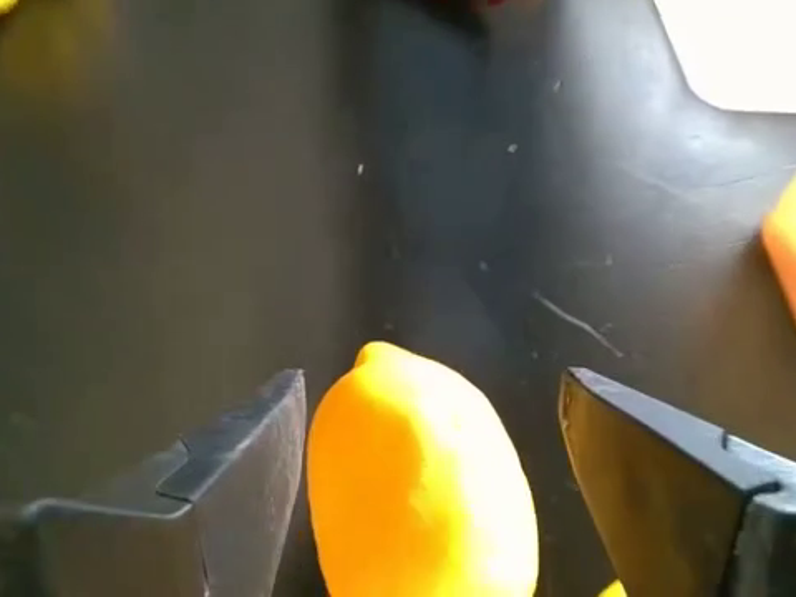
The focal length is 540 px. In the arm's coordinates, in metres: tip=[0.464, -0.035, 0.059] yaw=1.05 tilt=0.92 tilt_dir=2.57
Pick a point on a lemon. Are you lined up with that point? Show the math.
Lemon: pixel (423, 483)
Where the gripper would land if it went straight down: (436, 410)
Gap right in the image: about -0.003 m
Gap up in the image: about -0.015 m
Image right, in the arm's axes = (cos(yaw), sin(yaw)) = (cos(1.05), sin(1.05)) = (0.498, 0.867)
Image up, in the arm's axes = (-sin(yaw), cos(yaw)) = (-0.867, 0.498)
Move = gap right * image right + gap up * image up = -0.003 * (0.498, 0.867) + (-0.015) * (-0.867, 0.498) = (0.012, -0.010) m
New position = tip + move = (0.464, -0.035) + (0.012, -0.010) = (0.476, -0.045) m
Distance to move = sqrt(0.012^2 + (-0.010)^2) = 0.016 m
Lined up (within 0.02 m)? 0.016 < 0.02, so yes
